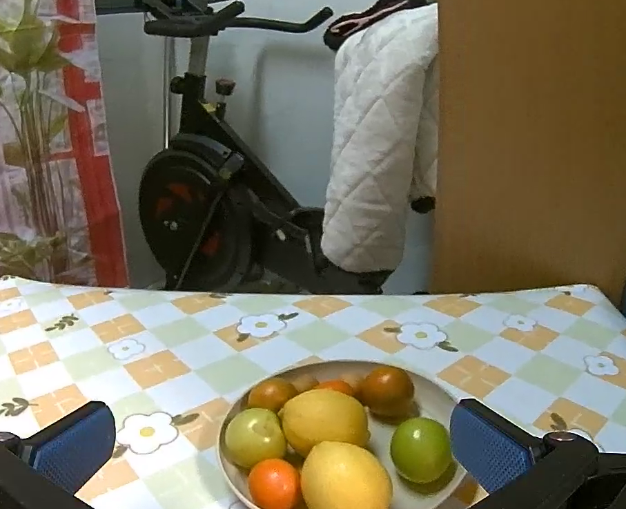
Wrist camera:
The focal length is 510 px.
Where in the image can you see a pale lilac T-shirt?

I don't see the pale lilac T-shirt anywhere in the frame.

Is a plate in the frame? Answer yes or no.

yes

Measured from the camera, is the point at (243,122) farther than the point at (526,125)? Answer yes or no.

yes

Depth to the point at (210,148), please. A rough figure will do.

The point at (210,148) has a depth from the camera of 139 cm.

